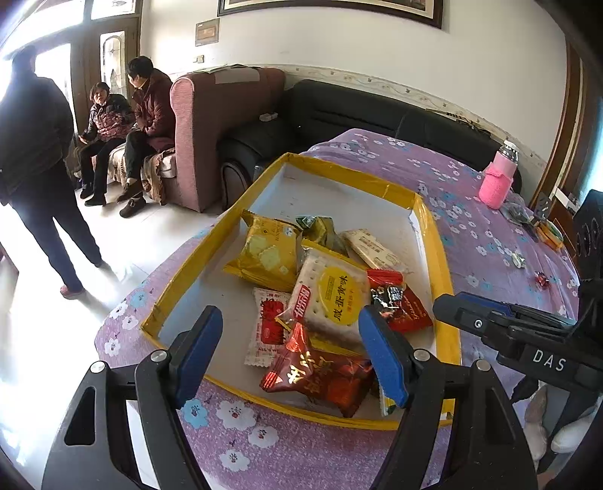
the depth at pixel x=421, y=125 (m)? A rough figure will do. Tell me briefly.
The z-distance from the camera to pixel x=421, y=125 is 1.2 metres.
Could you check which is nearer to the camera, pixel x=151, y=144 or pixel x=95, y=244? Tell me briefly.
Of pixel x=151, y=144 and pixel x=95, y=244, nearest the camera position is pixel x=95, y=244.
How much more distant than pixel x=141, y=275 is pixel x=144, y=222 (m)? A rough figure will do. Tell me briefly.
The additional distance from the camera to pixel x=144, y=222, beyond pixel x=141, y=275, is 0.3 metres.
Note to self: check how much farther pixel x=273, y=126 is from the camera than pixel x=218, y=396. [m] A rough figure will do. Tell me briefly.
The depth gap between pixel x=218, y=396 and the farther pixel x=273, y=126 is 1.2 metres.
